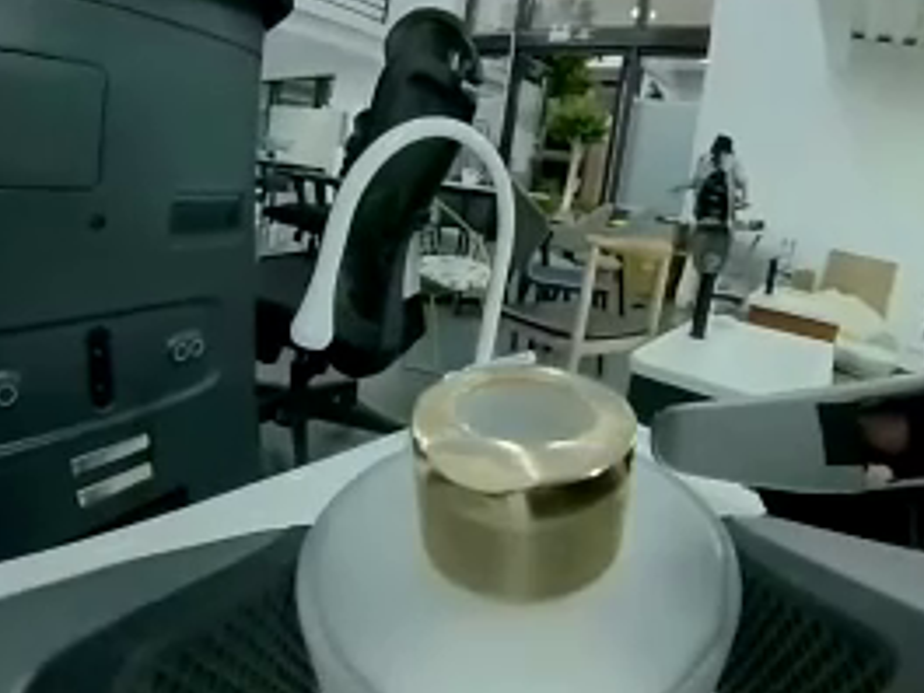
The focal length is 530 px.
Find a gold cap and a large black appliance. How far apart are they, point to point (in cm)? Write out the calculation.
Gold cap: at (519, 453), depth: about 5.9 cm
Large black appliance: at (47, 99), depth: about 37.1 cm
Gap in the image plane: about 46.9 cm
Depth gap = 37.1 - 5.9 = 31.2 cm
Distance = sqrt(gap in the image plane^2 + depth gap^2) = sqrt(46.9^2 + 31.2^2) = 56.3 cm
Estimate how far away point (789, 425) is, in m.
0.149
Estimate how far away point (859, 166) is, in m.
4.212
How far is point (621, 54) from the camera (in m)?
5.503
